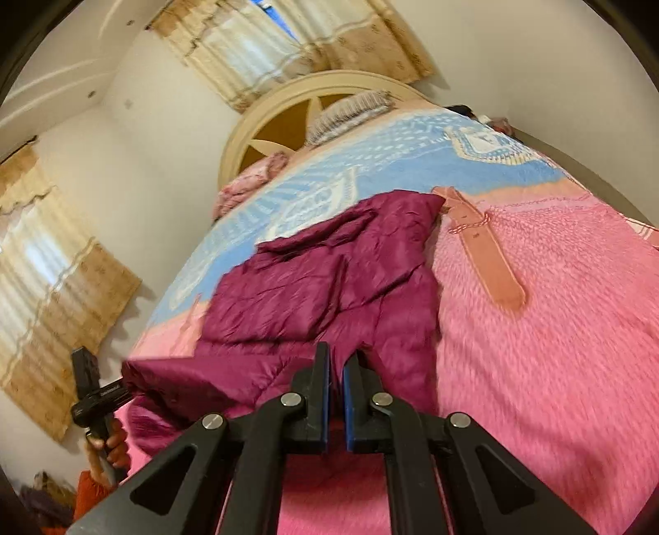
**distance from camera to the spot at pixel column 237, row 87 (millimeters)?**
1404 mm

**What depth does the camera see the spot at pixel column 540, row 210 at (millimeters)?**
230 mm

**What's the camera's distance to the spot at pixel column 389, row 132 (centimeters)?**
80.9 cm

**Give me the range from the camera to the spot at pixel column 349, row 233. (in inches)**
15.2 in

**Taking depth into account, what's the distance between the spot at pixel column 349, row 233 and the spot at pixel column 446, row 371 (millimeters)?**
259 mm

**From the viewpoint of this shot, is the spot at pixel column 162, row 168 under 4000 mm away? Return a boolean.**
True

